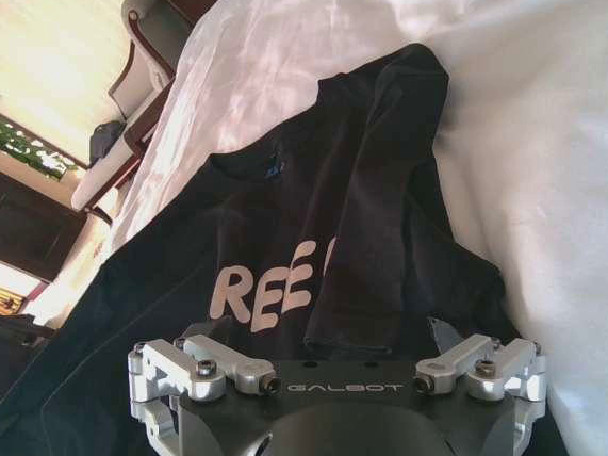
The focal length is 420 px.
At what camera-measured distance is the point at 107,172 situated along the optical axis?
135.32 inches

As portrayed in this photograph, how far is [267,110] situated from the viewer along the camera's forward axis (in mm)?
516

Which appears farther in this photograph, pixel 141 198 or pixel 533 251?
pixel 141 198

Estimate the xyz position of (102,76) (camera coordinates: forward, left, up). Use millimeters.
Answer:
(3589, 1729, 1306)

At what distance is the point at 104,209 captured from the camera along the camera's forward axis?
161.80 inches

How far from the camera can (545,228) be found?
7.26 inches

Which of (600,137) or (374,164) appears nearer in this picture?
(600,137)

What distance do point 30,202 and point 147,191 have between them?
181.92 inches

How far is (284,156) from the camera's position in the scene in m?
0.411

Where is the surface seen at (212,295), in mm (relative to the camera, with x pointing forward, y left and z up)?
(353, 77, -57)

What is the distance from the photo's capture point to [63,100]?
147.67 inches

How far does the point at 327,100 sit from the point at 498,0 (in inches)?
6.51

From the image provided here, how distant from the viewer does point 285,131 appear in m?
0.426

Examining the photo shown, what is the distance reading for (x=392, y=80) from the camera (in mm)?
319

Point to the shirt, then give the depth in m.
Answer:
[295, 183], 0.380 m

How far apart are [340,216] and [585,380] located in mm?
188

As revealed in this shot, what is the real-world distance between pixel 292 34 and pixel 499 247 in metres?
0.511

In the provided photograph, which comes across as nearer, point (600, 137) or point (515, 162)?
point (600, 137)
